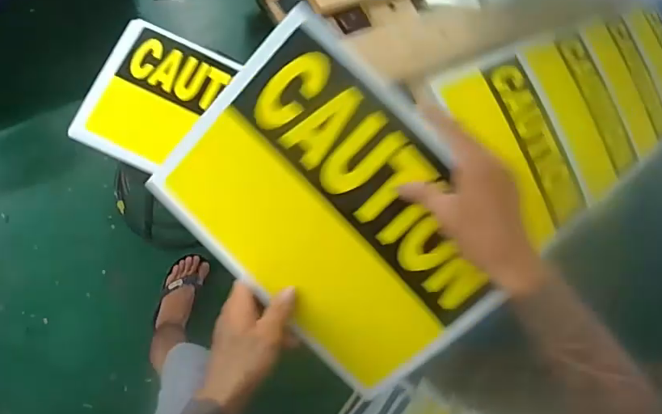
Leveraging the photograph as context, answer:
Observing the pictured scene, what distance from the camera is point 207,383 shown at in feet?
1.396

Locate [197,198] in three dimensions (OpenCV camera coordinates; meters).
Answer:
(-0.141, -0.009, 0.513)

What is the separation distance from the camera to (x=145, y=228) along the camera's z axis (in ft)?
4.507

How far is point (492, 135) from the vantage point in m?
0.830

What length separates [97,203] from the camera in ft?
4.528

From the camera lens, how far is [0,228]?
1266 millimetres

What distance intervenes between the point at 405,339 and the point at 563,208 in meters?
0.539

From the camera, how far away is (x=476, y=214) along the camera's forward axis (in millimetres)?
408

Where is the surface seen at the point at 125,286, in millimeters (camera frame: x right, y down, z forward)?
(-604, 239, 1372)

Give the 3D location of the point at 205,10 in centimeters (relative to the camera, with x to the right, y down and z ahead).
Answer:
(-41.1, -68.8, 159.4)

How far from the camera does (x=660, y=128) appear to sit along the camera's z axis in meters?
1.056

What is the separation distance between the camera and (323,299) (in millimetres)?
515

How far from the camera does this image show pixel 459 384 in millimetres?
1040

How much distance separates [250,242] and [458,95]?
0.486 metres
